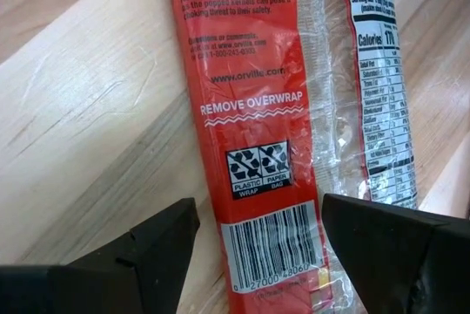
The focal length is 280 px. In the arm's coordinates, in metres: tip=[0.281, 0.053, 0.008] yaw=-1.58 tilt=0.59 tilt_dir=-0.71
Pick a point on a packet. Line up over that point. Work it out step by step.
Packet: at (251, 139)
Where the gripper would land: (256, 208)
Error right in the image: about -0.008 m
Error up in the image: about 0.026 m
Image right, in the arm's axes = (cos(yaw), sin(yaw)) = (cos(-1.58), sin(-1.58)) = (-0.009, -1.000)
Image up, in the arm's axes = (-sin(yaw), cos(yaw)) = (1.000, -0.009)
Move = error right * image right + error up * image up = -0.008 * (-0.009, -1.000) + 0.026 * (1.000, -0.009) = (0.026, 0.008) m
Target = tip + move = (0.281, 0.053) + (0.026, 0.008) = (0.307, 0.061) m
Distance to move = sqrt(0.026^2 + 0.008^2) = 0.027 m
Lined up to begin with (within 0.02 m)? 0.027 >= 0.02, so no
